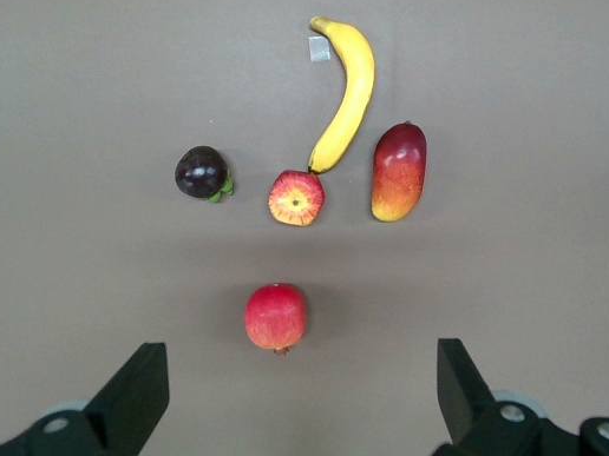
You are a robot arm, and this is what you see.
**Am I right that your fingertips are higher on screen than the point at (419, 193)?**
No

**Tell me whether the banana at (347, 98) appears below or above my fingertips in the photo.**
Above

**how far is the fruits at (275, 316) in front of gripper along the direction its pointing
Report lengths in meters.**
About 0.363 meters

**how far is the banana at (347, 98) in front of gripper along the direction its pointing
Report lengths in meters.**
About 0.395 meters

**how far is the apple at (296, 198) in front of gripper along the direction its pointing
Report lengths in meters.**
About 0.368 meters

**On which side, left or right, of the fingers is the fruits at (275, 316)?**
Left

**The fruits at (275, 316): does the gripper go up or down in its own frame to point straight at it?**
Down

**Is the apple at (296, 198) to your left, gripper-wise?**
Yes

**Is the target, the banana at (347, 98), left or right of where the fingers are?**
Right

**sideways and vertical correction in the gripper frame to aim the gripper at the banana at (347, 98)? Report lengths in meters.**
Right: 0.026 meters and up: 0.124 meters

